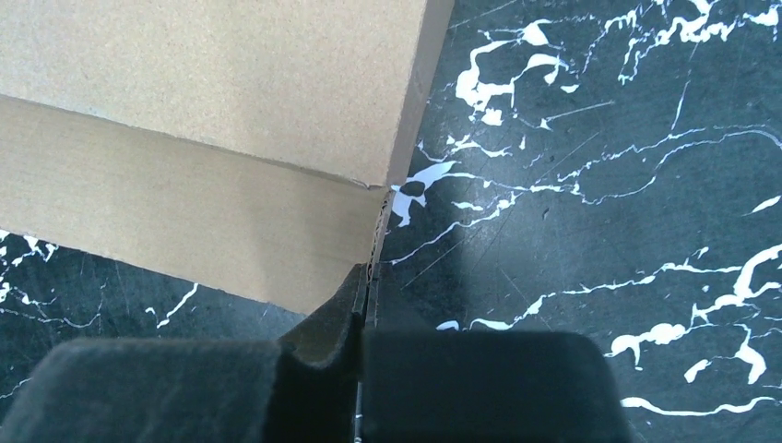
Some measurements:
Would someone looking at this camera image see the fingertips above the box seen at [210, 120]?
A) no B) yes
A
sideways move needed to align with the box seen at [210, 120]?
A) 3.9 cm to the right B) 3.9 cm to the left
B
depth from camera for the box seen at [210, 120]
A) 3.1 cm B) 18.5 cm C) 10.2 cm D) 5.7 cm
C
